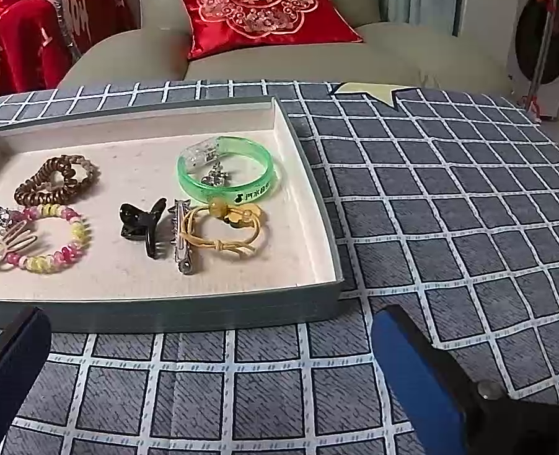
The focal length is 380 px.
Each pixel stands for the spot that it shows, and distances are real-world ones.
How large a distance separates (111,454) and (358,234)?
0.20 meters

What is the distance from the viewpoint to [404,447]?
159mm

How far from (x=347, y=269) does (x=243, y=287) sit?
6.7cm

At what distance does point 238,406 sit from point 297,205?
5.94 inches

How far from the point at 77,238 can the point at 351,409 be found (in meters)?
0.20

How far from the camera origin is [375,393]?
0.18 metres

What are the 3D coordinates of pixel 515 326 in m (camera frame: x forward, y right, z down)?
(0.208, 0.156, 0.065)

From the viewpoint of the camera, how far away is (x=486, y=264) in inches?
9.63

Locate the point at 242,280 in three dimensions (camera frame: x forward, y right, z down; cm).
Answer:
(22.7, -2.2, 3.2)

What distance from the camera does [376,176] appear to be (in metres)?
0.31

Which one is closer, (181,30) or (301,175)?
(301,175)

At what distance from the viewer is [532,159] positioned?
35.2 cm

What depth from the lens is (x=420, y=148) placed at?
0.35m

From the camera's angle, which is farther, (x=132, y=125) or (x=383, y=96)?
(x=383, y=96)

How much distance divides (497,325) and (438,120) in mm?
258

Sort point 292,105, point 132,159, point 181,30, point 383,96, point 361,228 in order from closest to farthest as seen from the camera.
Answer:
point 361,228
point 132,159
point 292,105
point 383,96
point 181,30

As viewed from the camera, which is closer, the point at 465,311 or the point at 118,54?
the point at 465,311

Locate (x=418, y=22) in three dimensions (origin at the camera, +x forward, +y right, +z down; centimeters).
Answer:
(103.4, 47.2, -62.8)

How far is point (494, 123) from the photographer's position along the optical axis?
40.5 cm

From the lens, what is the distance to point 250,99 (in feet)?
1.09

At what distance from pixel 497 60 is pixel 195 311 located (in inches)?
54.48

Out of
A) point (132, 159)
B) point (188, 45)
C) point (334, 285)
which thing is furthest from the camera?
point (188, 45)

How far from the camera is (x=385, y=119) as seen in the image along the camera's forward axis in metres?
0.39
